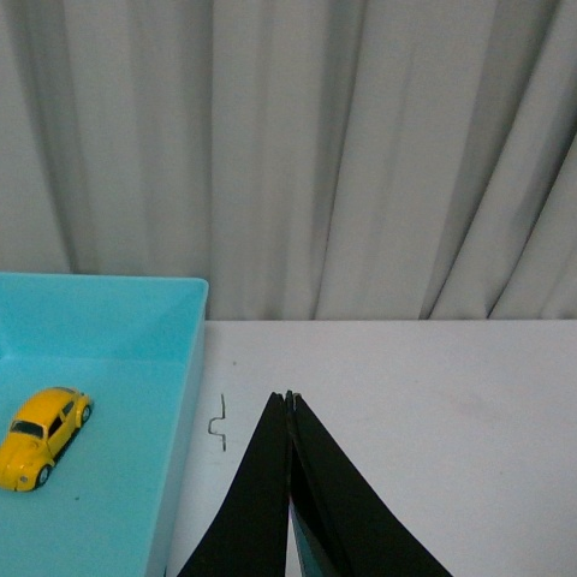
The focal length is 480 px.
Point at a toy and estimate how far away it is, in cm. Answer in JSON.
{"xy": [53, 415], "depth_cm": 39.5}
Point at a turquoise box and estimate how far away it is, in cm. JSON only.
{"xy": [10, 335], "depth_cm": 51.3}
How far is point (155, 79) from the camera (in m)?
0.431
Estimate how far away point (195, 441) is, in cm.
42.7
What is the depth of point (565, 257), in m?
0.537
